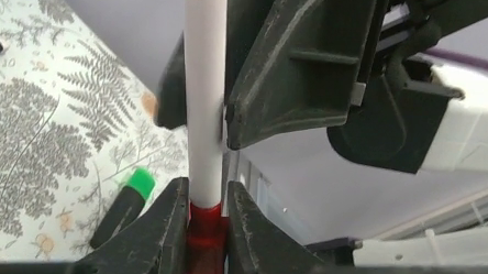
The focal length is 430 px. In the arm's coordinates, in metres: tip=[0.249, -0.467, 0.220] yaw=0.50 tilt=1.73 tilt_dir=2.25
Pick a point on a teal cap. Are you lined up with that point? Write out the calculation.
Teal cap: pixel (143, 182)
Going straight down, the gripper lands at: (207, 189)
Offset right in the picture: about 0.094 m, ignoring height (the point only appears left of the landing spot because of the viewpoint)
Offset up in the picture: about 0.203 m
Picture right, in the arm's axes = (cos(yaw), sin(yaw)) = (cos(0.50), sin(0.50)) = (0.878, 0.479)
Picture up, in the arm's axes = (-sin(yaw), cos(yaw)) = (-0.479, 0.878)
Move = offset right * picture right + offset up * picture up = 0.094 * (0.878, 0.479) + 0.203 * (-0.479, 0.878) = (-0.015, 0.223) m
Target = tip + move = (0.249, -0.467) + (-0.015, 0.223) = (0.234, -0.244) m
Distance to move = sqrt((-0.015)^2 + 0.223^2) = 0.224 m
Lined up (within 0.02 m)? 0.224 >= 0.02, so no
